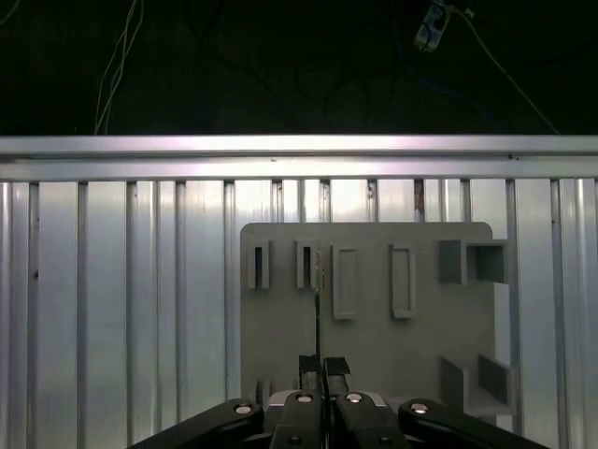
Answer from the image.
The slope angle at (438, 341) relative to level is 2°.
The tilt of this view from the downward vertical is 4°.
